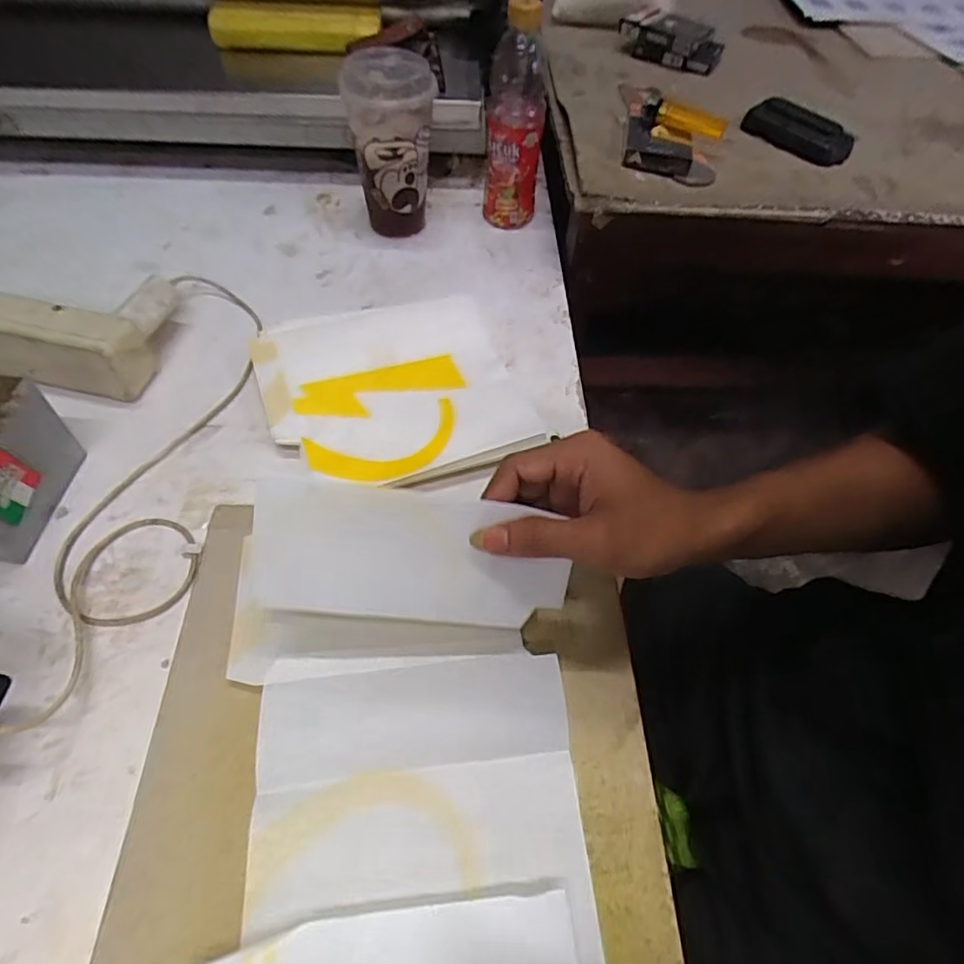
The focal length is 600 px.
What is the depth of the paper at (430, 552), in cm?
32.5
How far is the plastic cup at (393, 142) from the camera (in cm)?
59.0
